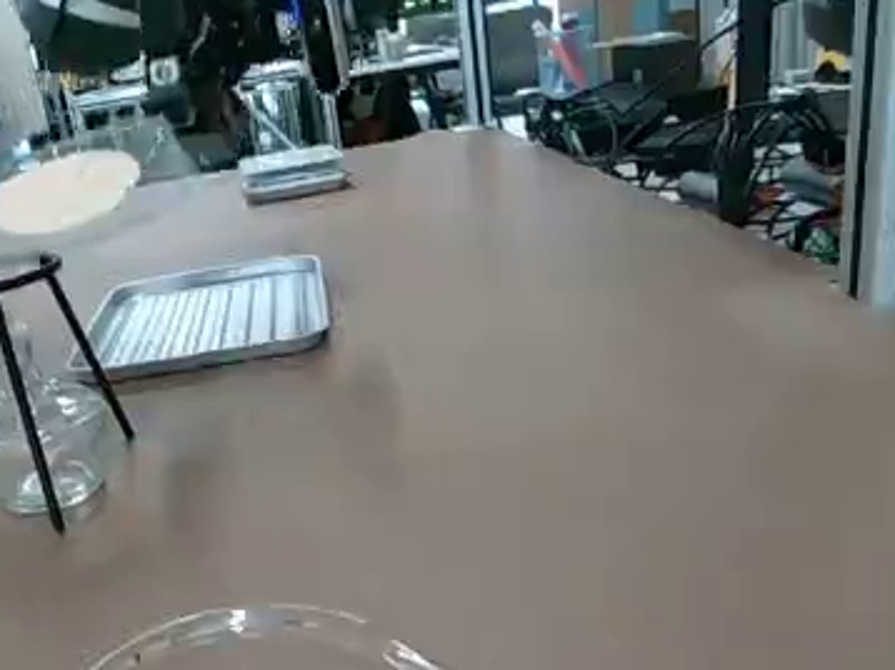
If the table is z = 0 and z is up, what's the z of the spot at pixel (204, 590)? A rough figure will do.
About 0cm
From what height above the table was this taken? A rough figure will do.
About 22cm
